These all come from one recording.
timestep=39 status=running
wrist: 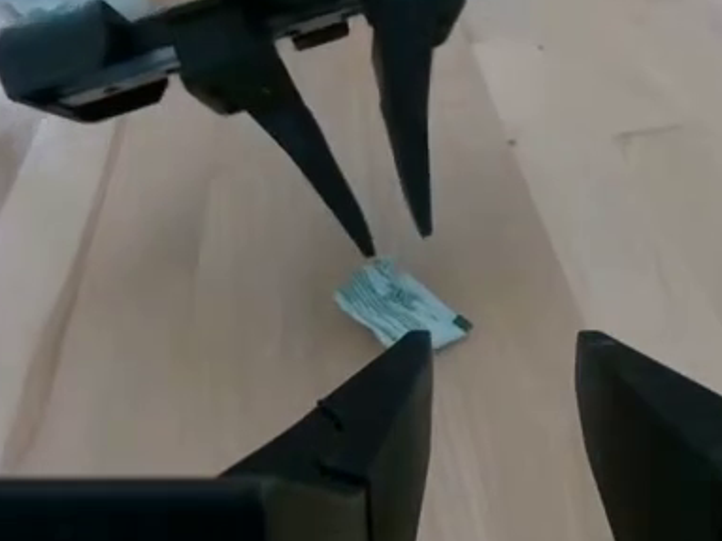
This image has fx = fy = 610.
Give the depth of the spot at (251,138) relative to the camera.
0.307 m
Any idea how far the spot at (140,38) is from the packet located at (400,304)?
0.119 m
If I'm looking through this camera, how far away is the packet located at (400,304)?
0.213 m
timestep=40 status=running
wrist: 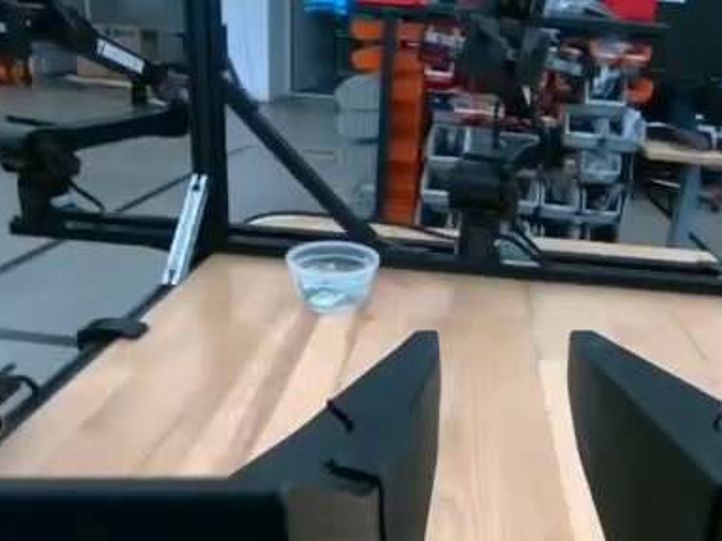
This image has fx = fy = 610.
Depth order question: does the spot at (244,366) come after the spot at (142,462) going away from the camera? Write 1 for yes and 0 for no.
1
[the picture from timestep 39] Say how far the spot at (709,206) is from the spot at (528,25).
0.169 m
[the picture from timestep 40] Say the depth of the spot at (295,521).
0.036 m
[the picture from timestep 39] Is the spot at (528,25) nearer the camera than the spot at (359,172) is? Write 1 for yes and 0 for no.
0
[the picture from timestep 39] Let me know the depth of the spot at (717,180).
0.238 m
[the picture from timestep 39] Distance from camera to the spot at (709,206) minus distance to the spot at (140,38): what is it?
0.030 m
